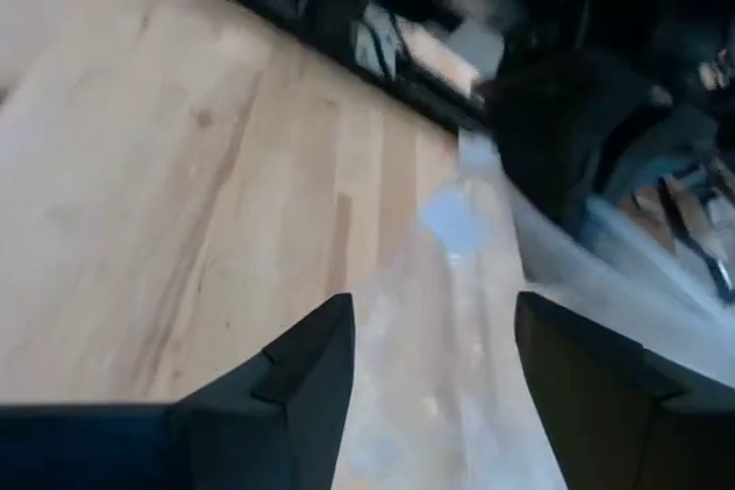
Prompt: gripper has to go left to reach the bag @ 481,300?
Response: No.

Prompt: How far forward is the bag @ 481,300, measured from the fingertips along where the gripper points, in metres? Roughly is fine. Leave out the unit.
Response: 0.30

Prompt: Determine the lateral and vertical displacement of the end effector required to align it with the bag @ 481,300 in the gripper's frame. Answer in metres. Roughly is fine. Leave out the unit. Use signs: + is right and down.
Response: (0.08, 0.15)

